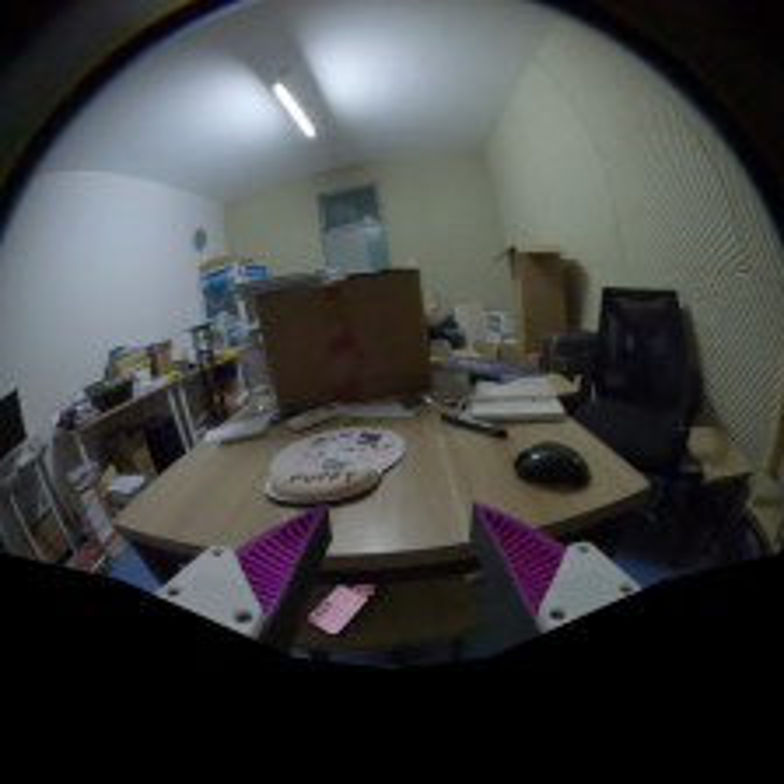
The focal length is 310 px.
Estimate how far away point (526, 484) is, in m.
0.342
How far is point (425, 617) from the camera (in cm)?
43.8
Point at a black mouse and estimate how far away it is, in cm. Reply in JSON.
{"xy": [544, 463], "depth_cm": 33.4}
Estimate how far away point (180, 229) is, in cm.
272.6
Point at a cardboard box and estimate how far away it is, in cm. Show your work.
Pixel: (355, 337)
Edge pixels: (267, 352), (426, 327)
Size in pixels = √((426 − 267)² + (352 − 327)²) = 161 px
Real size ≈ 41.1 cm
Distance from the camera = focal length × real size ÷ size in pixels = 310 × 41.1 ÷ 161 = 79.1 cm
